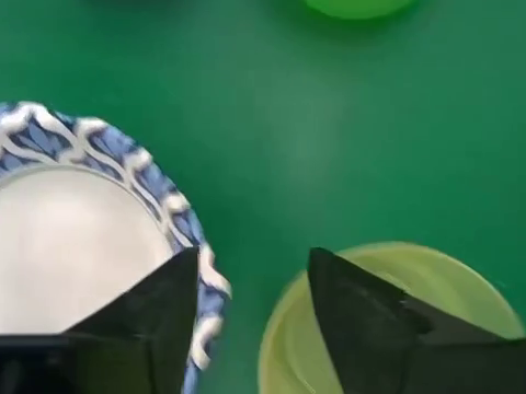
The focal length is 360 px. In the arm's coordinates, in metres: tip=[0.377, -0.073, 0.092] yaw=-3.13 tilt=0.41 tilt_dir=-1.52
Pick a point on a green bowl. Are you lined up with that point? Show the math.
Green bowl: pixel (296, 371)
Going straight down, the gripper lands at: (244, 244)
Offset right in the image ≈ 0.026 m
Offset up in the image ≈ -0.066 m
Image right, in the arm's axes = (cos(yaw), sin(yaw)) = (cos(-3.13), sin(-3.13)) = (-1.000, -0.012)
Image up, in the arm's axes = (-sin(yaw), cos(yaw)) = (0.012, -1.000)
Move = offset right · image right + offset up · image up = 0.026 · (-1.000, -0.012) + (-0.066) · (0.012, -1.000) = (-0.027, 0.066) m
Target = tip + move = (0.377, -0.073) + (-0.027, 0.066) = (0.350, -0.007) m
Length of the move = √((-0.027)² + 0.066²) = 0.071 m
Lined up (within 0.02 m)? 0.071 ≥ 0.02, so no
